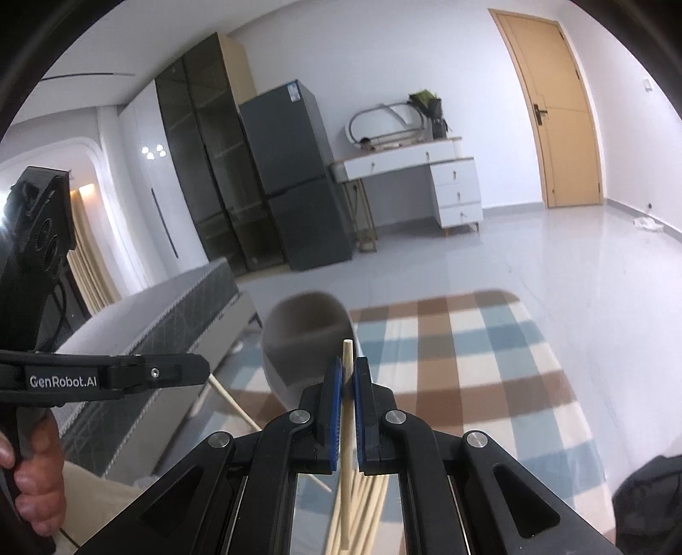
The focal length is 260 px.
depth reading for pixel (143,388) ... 10 centimetres.
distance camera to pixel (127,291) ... 236 centimetres.
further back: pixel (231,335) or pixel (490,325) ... Pixel (231,335).
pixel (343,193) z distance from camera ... 197 centimetres.
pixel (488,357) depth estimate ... 36 centimetres.
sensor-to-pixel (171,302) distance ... 84 centimetres.
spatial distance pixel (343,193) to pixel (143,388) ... 206 centimetres.
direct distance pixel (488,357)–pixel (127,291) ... 353 centimetres.
